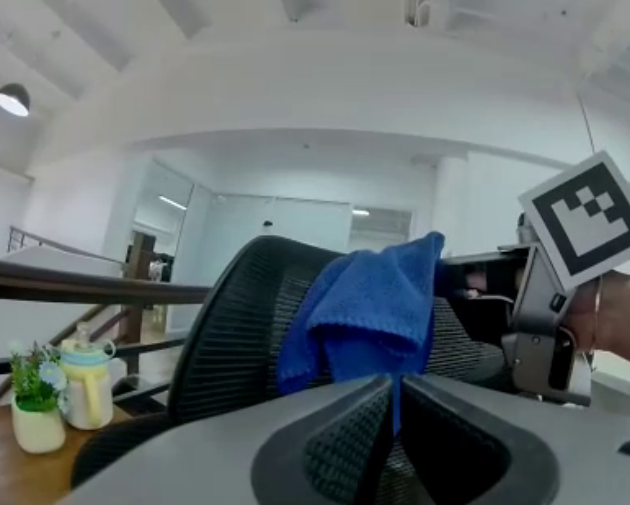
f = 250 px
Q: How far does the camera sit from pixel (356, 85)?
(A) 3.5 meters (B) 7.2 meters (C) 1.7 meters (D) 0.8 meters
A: (C)
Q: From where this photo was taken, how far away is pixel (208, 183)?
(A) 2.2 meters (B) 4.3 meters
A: (B)
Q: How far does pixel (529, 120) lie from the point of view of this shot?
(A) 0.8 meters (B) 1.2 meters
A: (B)
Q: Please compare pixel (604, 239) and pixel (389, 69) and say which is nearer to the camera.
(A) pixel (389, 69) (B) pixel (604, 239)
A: (B)
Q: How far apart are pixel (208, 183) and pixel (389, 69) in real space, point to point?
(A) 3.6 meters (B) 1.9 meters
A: (A)
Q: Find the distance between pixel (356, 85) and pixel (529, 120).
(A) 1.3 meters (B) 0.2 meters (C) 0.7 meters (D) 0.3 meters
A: (A)
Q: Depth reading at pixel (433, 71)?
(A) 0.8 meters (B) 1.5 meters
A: (B)
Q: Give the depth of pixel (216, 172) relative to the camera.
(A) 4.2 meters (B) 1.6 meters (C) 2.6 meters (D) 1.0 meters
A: (A)
